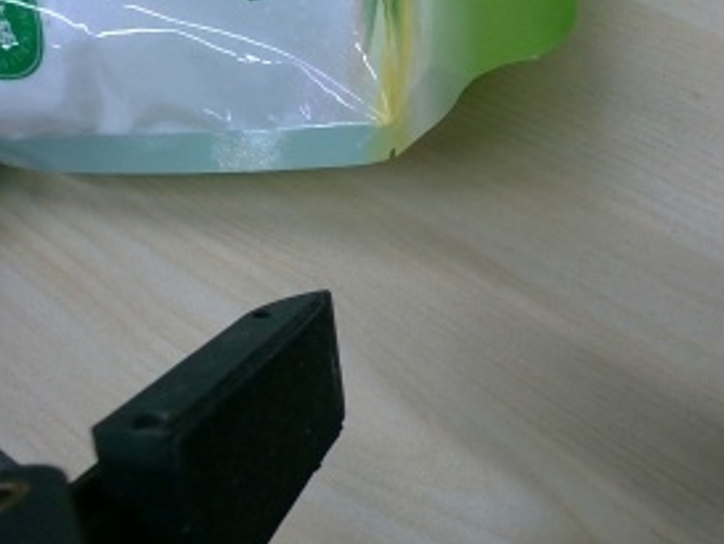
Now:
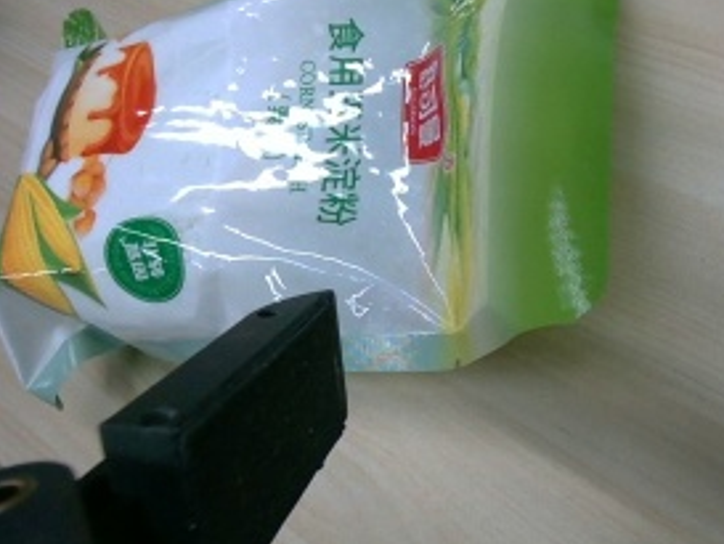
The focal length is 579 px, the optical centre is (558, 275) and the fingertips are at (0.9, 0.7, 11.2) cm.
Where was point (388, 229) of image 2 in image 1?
[310, 10]
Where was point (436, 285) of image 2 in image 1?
[369, 70]
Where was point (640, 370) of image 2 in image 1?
[590, 186]
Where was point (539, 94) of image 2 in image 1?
out of view
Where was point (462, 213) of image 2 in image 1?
out of view
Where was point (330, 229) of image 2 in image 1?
[237, 3]
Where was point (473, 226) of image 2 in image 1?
out of view
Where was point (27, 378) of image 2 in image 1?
out of view
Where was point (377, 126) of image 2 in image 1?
out of view
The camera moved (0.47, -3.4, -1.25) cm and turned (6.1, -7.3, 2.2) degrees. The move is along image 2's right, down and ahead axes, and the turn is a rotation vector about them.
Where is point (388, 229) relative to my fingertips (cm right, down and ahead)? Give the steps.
Match in image 1: (310, 10)
Lens distortion: small
Corrected for the turn = (310, 10) rotated by (-6.1, 7.3, -2.2) degrees = (393, 99)
Disparity in y = 99 - 229 = -130 px
Pixels from centre = 99 - 275 = -176 px
Depth = (focal length * move down - pixels from centre * move ahead) / disparity = (579 * (-3.4) - (-176) * (-1.25)) / (-130) = (-1968.6 - 220) / (-130) = -2188.6 / (-130) = 16.8 cm
Right of the camera = (x - centre x) * depth / focal length = (388 - 558) * 16.8 / 579 = -4.9 cm
Down from the camera = (y - centre y) * depth / focal length = (229 - 275) * 16.8 / 579 = -1.3 cm
Offset = (right, down, depth) - fingertips = (-4.9, -1.3, 16.8) - (0.9, 0.7, 11.2) = (-5.8, -2.0, 5.6) cm
Between the fingers? no
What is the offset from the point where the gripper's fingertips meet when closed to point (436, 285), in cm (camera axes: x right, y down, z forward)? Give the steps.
Match in image 1: (369, 70)
Lens distortion: small
Corrected for the turn = (369, 70) rotated by (-6.1, 7.3, -2.2) degrees = (446, 148)
Disparity in y = 148 - 285 = -137 px
Pixels from centre = 148 - 275 = -127 px
Depth = (focal length * move down - pixels from centre * move ahead) / disparity = (579 * (-3.4) - (-127) * (-1.25)) / (-137) = (-1968.6 - 158.75) / (-137) = -2127.35 / (-137) = 15.5 cm
Right of the camera = (x - centre x) * depth / focal length = (436 - 558) * 15.5 / 579 = -3.3 cm
Down from the camera = (y - centre y) * depth / focal length = (285 - 275) * 15.5 / 579 = 0.3 cm
Offset = (right, down, depth) - fingertips = (-3.3, 0.3, 15.5) - (0.9, 0.7, 11.2) = (-4.2, -0.4, 4.3) cm
Between the fingers? no
